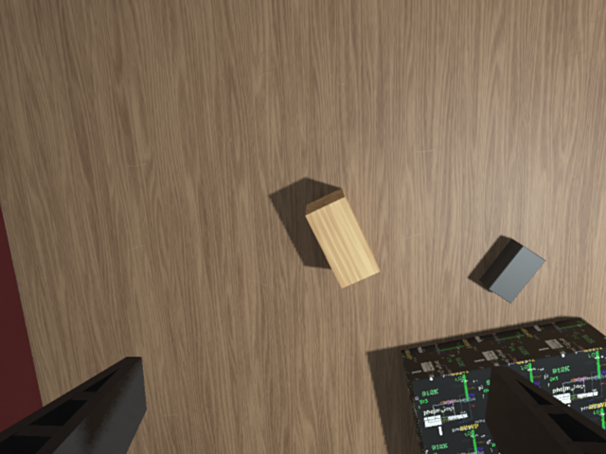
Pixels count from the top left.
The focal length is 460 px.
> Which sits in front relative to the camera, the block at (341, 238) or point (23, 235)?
block at (341, 238)
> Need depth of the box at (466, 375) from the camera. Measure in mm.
423
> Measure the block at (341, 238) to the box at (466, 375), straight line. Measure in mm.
173
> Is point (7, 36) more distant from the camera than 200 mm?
yes
